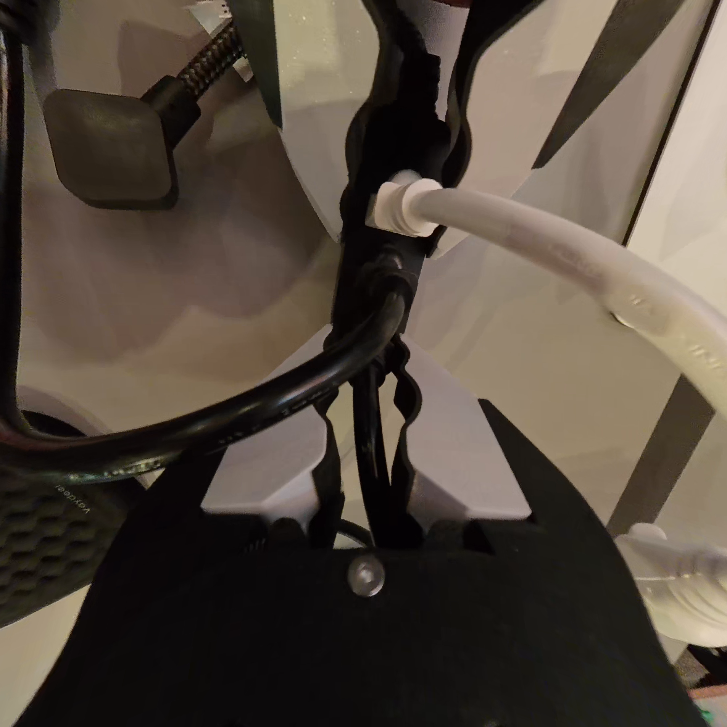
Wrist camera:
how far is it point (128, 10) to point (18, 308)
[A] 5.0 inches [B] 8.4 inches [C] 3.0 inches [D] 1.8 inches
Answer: A
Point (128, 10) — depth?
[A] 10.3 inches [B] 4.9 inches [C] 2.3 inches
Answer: B
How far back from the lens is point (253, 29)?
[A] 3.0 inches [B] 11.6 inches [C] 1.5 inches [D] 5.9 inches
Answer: A
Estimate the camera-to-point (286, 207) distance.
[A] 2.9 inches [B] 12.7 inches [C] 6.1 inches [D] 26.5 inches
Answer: C
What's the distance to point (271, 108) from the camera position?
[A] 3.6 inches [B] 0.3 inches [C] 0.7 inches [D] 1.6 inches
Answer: A
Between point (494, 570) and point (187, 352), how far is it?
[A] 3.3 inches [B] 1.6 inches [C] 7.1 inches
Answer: C
